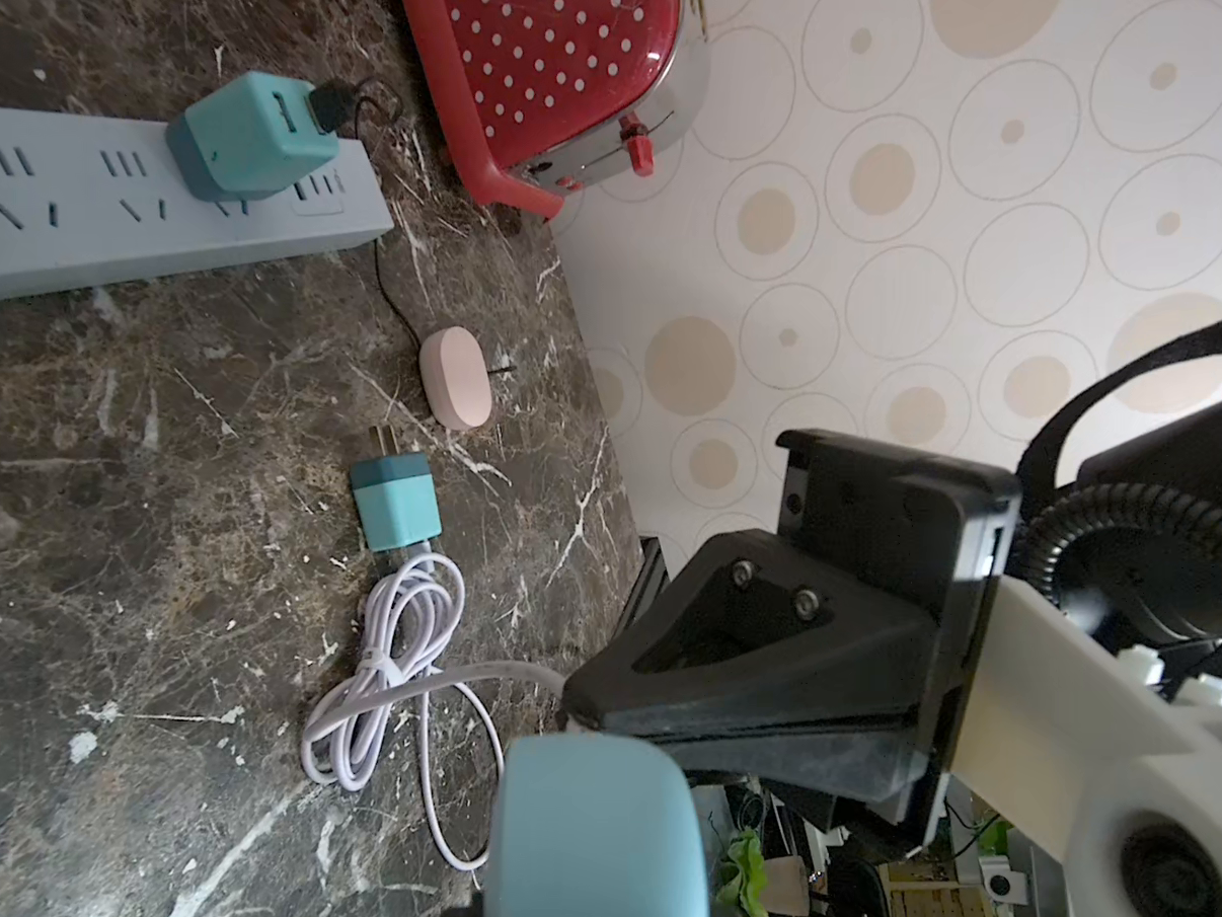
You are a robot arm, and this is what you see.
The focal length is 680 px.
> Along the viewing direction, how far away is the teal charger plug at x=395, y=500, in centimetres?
35.0 centimetres.
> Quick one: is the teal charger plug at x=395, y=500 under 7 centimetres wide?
Yes.
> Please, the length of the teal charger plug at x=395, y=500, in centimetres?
6.3 centimetres.
